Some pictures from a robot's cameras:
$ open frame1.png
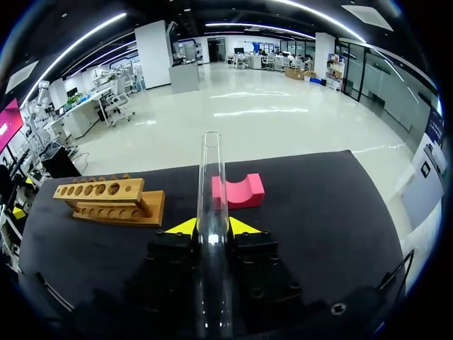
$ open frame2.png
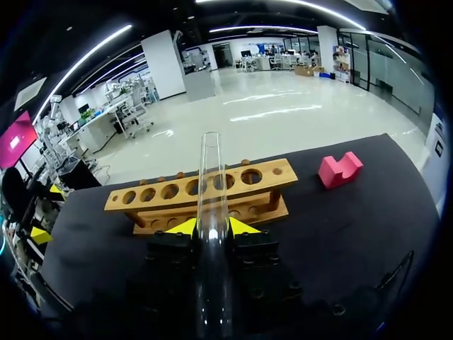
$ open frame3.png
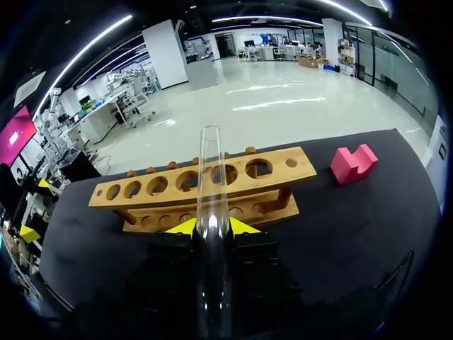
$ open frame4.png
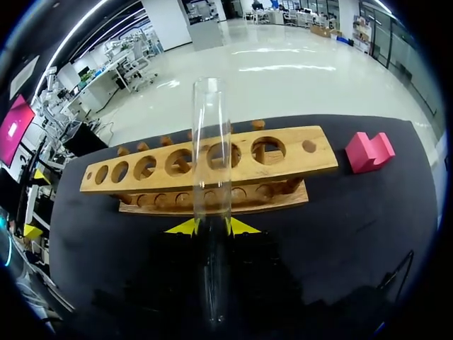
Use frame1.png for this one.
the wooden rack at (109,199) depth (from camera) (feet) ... 0.5
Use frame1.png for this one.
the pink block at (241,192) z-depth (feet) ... 0.8
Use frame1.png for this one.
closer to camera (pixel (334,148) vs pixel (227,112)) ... pixel (334,148)
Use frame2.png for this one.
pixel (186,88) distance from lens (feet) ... 10.7
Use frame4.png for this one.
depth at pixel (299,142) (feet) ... 0.3
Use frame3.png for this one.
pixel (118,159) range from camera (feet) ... 6.1
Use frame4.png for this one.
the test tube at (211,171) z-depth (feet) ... 0.3
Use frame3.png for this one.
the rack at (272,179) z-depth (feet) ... 0.4
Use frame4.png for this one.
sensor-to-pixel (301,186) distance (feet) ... 0.5
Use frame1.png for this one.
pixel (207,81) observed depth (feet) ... 12.5
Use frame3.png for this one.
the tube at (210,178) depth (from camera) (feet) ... 0.3
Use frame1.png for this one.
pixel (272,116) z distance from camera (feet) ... 7.3
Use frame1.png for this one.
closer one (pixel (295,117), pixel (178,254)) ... pixel (178,254)
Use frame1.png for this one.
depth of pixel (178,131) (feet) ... 6.6
